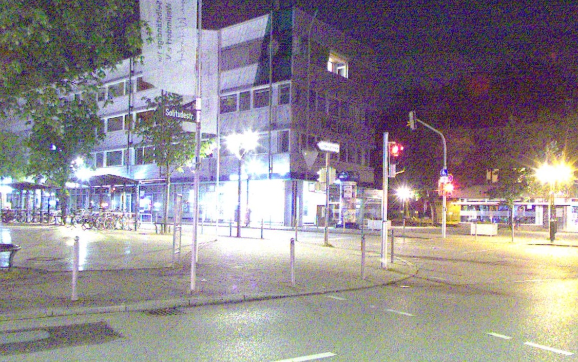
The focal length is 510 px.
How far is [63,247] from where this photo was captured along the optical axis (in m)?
13.9

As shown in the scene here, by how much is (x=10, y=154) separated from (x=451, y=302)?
37.2 meters

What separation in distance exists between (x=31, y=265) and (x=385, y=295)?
7.08 meters

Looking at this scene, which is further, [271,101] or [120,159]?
[120,159]

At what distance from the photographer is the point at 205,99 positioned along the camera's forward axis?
19.6 m

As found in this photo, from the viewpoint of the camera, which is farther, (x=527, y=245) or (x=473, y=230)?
(x=473, y=230)

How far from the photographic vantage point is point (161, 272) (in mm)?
9869

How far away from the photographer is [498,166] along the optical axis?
54.2 metres

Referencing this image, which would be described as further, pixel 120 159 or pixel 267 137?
pixel 120 159

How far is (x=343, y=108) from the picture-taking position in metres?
45.7

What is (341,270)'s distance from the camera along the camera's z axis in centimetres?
1162

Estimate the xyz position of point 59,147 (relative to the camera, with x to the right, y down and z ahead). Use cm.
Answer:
(-1355, -193, 2868)

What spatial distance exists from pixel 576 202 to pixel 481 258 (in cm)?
4064

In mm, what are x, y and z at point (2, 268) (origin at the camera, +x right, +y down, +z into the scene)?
(-5551, 1615, 9226)

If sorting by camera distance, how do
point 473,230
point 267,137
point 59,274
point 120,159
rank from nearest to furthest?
point 59,274 → point 473,230 → point 267,137 → point 120,159

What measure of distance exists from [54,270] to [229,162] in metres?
32.6

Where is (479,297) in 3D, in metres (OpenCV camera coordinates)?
(3.13, 1.88, 8.70)

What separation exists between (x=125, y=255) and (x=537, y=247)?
55.0 ft

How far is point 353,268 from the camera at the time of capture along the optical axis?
12.0 m

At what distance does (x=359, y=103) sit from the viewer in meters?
48.0

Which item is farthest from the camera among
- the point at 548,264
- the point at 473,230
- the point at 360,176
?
the point at 360,176

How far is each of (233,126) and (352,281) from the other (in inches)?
1284

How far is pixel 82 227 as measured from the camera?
908 inches
